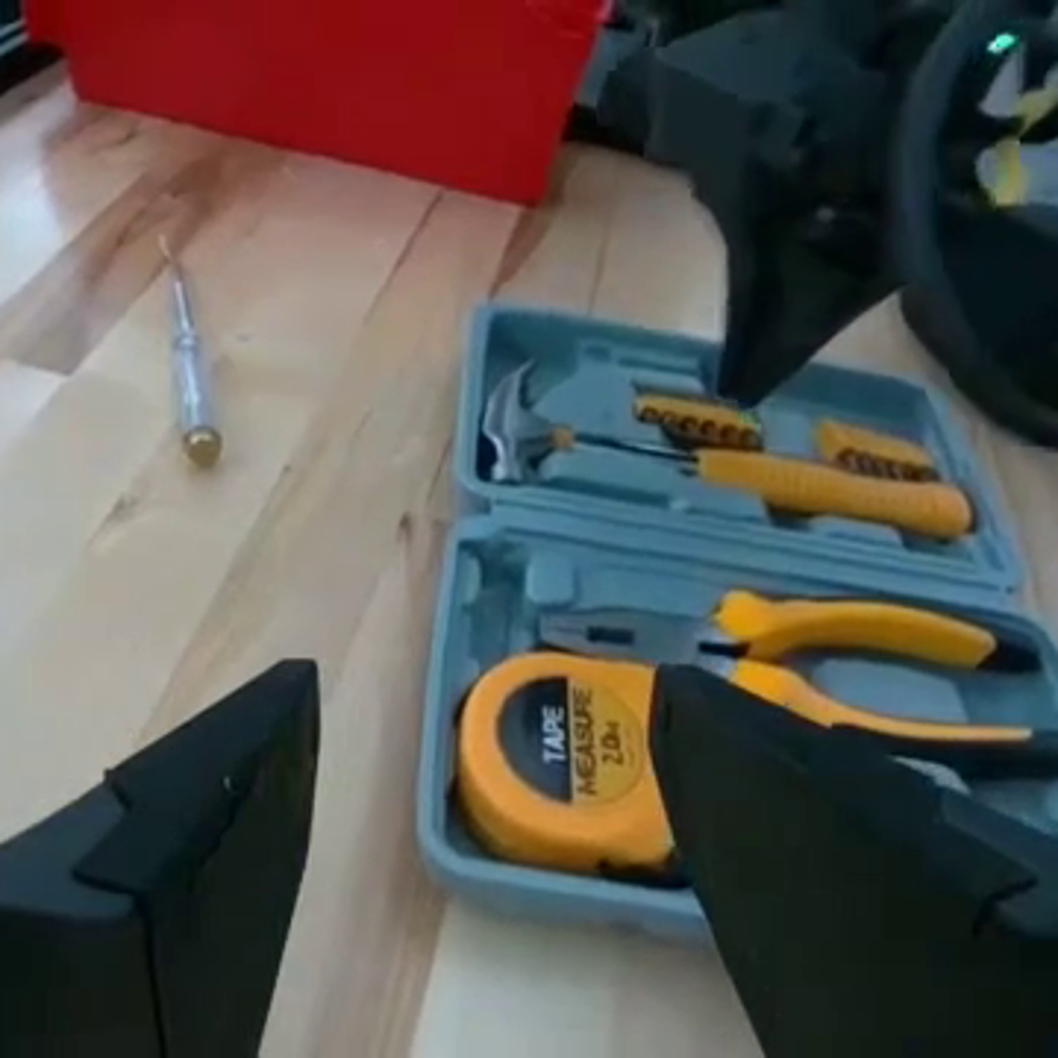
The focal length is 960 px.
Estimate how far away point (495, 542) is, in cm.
28.9
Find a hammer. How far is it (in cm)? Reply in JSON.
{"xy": [803, 486], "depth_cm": 33.0}
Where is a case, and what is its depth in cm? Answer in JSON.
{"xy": [621, 533], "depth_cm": 29.7}
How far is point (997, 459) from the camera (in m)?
0.42
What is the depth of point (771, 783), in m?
0.08
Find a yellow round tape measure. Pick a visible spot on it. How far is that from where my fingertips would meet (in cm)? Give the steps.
Where the fingertips would meet: pixel (505, 704), depth ≈ 11.0 cm
Yellow round tape measure: pixel (556, 777), depth ≈ 22.8 cm
Forward = object depth − fingertip depth = 22.8 − 11.0 = 11.8 cm
Right of the fingertips ≈ 2.3 cm
Down from the fingertips ≈ 3.8 cm
Distance = √(forward² + right² + down²) = √(11.8² + 2.3² + 3.8²) = 12.6 cm
